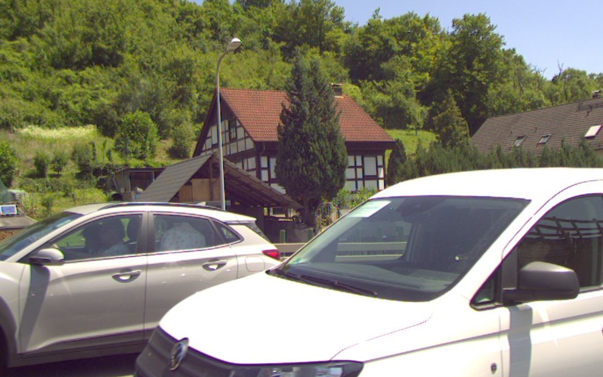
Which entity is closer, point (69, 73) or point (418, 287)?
point (418, 287)

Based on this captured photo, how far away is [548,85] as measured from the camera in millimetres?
73793

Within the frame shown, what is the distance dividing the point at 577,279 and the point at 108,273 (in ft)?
12.1

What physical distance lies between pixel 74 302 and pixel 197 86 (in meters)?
58.5

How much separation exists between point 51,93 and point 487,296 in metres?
50.1

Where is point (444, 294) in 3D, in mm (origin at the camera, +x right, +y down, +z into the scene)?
(796, 573, 3368)

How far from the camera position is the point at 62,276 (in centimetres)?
496

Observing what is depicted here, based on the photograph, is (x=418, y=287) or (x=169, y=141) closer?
(x=418, y=287)

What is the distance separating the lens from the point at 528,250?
5.15 m

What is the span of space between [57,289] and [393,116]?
6824 cm

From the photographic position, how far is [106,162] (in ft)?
123

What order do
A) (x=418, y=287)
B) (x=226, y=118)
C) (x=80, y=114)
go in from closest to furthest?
(x=418, y=287)
(x=226, y=118)
(x=80, y=114)

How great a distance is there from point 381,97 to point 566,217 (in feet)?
219

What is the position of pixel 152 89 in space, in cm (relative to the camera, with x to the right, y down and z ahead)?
(-1297, -818, 5118)

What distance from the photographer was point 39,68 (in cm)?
5323

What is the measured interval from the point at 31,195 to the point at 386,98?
1928 inches

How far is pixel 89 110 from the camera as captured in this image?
160 feet

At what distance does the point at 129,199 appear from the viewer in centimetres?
3131

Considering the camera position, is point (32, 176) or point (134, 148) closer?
point (32, 176)

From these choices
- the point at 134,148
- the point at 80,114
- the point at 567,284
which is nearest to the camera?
the point at 567,284

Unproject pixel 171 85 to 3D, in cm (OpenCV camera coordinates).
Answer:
(-1171, -880, 5304)

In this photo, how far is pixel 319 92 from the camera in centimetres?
2954

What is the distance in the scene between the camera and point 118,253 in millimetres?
5349
